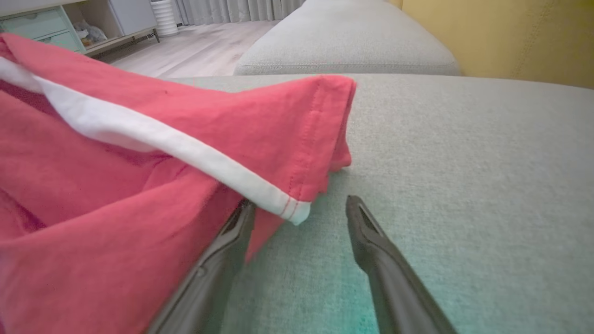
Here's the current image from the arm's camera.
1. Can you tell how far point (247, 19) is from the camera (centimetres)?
I'd say 322.5 centimetres.
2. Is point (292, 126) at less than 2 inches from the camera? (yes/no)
no
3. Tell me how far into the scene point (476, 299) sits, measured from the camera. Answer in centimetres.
Maybe 10.8 centimetres.
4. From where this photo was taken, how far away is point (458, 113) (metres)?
Estimated at 0.222 metres.
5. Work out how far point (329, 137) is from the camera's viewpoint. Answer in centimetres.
Maybe 11.7 centimetres.
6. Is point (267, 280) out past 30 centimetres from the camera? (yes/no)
no
